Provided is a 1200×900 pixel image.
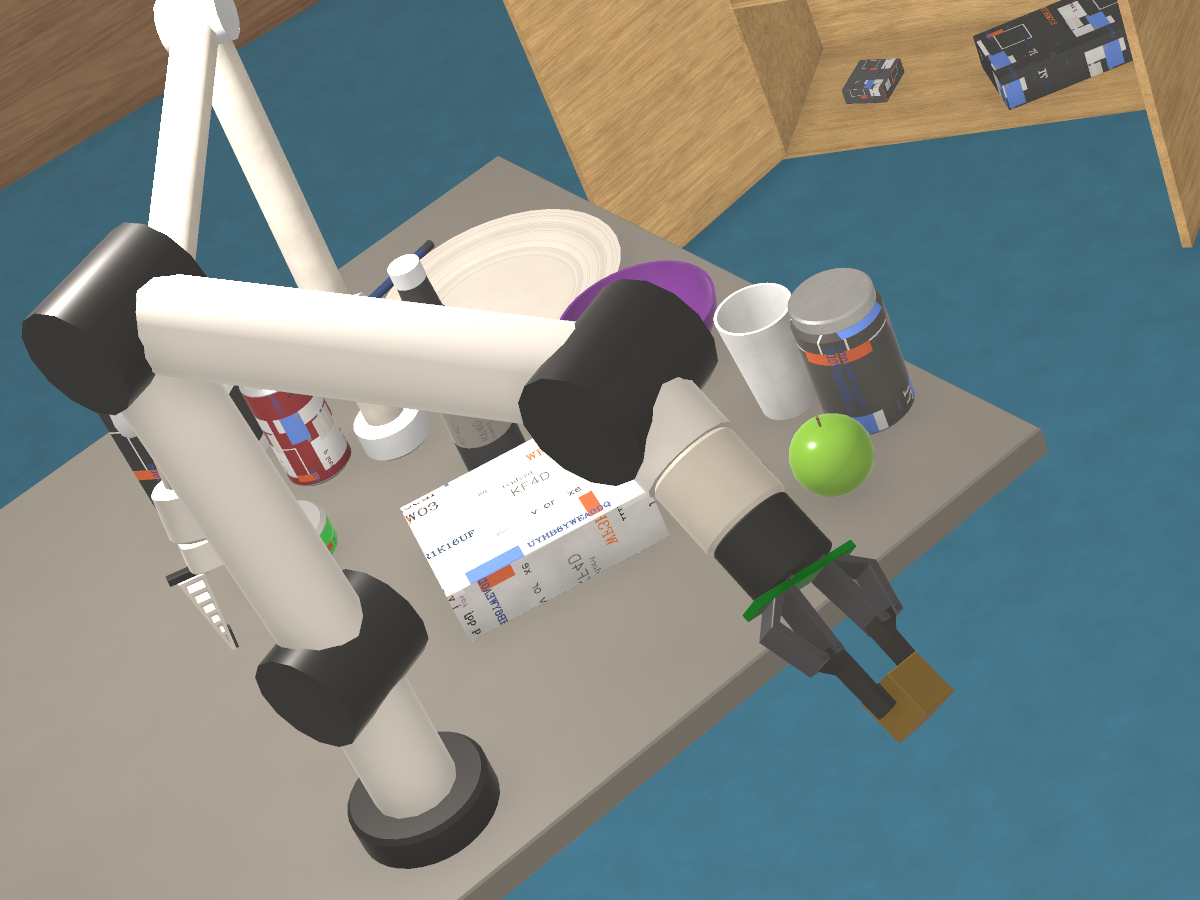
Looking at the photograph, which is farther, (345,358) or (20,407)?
(20,407)

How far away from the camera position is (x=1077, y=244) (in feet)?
12.013

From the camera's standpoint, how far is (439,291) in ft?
8.722

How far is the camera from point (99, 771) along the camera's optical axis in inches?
89.54

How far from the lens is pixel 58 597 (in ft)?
8.186

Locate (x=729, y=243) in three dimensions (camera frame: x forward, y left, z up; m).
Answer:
(3.965, -0.197, 0.314)

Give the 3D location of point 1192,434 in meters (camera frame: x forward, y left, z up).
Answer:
(3.282, -0.746, 0.020)

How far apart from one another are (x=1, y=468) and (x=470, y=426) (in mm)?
2029

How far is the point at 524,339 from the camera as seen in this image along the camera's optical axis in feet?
5.487

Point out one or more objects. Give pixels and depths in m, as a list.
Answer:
- box [526,534]: 2.225 m
- jar [850,348]: 2.192 m

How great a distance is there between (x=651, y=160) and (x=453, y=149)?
2.179ft

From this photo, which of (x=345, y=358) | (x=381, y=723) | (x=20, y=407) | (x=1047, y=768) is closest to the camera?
(x=345, y=358)

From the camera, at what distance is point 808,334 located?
2.200 m

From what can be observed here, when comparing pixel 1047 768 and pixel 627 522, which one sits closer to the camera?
pixel 627 522

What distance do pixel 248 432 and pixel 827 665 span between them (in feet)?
1.616

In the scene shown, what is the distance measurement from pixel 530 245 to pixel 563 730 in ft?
2.319

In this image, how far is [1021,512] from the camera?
129.24 inches

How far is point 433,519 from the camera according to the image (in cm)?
228.7
